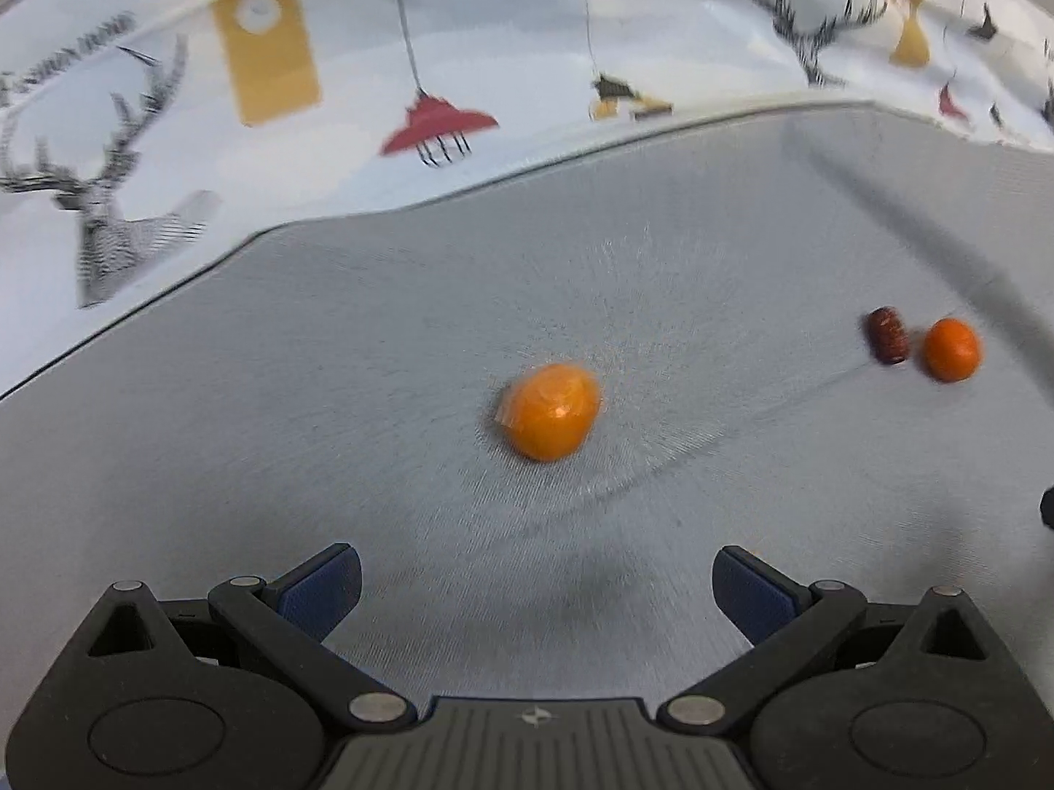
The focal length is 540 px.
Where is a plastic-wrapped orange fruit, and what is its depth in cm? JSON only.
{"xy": [550, 408], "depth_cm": 20.6}
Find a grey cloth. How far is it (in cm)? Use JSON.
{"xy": [303, 397], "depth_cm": 23.0}
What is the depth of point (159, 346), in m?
0.241
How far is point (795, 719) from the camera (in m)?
0.054
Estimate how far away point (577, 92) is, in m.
0.341
